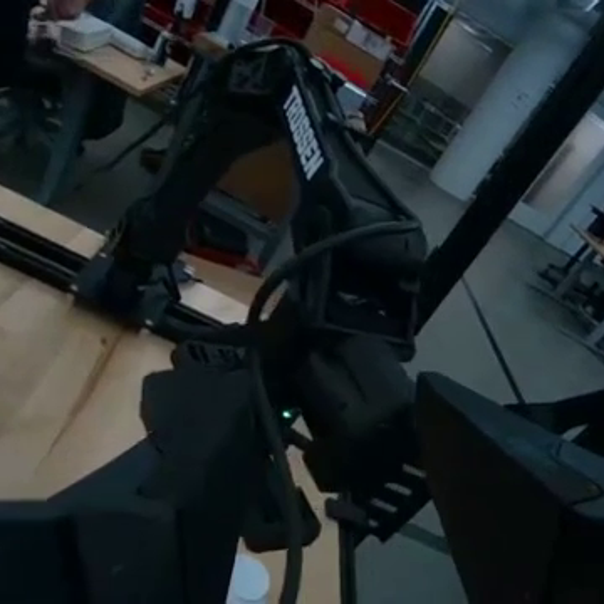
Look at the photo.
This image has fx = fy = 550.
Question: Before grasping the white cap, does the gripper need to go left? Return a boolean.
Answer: true

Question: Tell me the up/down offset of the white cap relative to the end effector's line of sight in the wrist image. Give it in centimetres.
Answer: 30.1 cm down

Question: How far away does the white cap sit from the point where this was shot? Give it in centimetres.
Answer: 44.7 cm

